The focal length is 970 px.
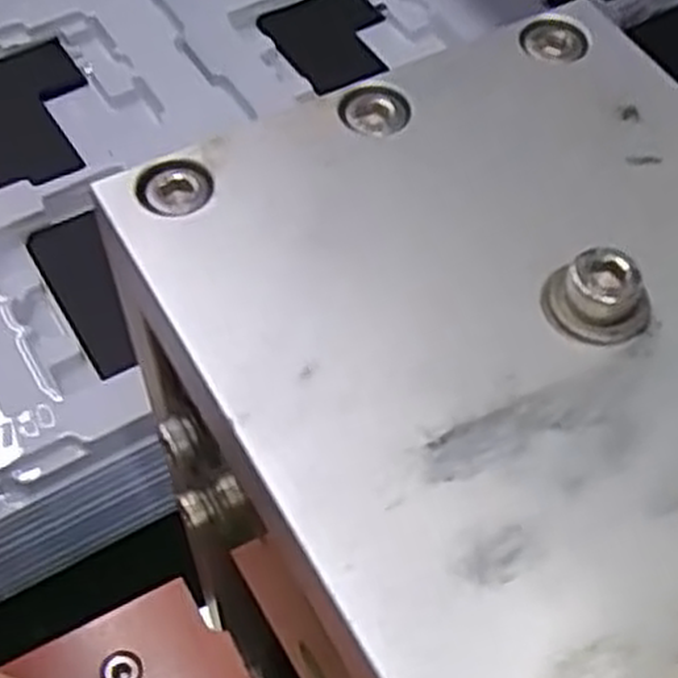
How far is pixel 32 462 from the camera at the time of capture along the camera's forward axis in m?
0.31

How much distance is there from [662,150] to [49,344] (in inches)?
9.80

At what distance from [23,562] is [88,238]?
0.12 meters

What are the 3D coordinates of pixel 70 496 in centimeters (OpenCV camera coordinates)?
(-9.1, 5.3, 32.0)

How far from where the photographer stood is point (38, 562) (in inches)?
13.33

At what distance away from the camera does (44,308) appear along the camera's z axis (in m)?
0.34

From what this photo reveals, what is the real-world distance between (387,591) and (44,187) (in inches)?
12.03

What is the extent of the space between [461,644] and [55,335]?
0.889ft

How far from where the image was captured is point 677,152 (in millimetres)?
133

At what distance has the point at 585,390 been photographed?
4.36 inches

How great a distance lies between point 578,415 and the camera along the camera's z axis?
109 mm

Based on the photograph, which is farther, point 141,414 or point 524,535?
point 141,414

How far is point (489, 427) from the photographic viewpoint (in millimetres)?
107

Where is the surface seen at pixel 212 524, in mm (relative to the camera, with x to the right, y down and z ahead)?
(-22, 32, 166)

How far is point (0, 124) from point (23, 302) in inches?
4.50

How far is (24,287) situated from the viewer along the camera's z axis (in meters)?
0.35

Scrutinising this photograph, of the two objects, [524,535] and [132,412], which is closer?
[524,535]

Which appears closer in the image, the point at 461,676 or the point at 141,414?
the point at 461,676

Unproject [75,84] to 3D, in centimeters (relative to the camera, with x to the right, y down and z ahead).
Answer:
(-11.0, -10.6, 41.4)

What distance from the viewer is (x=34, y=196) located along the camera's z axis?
36.5 centimetres

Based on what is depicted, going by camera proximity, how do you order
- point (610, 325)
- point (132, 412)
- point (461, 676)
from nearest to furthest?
point (461, 676), point (610, 325), point (132, 412)

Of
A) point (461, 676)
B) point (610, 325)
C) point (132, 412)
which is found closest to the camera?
point (461, 676)

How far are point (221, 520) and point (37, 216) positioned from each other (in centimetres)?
23.4
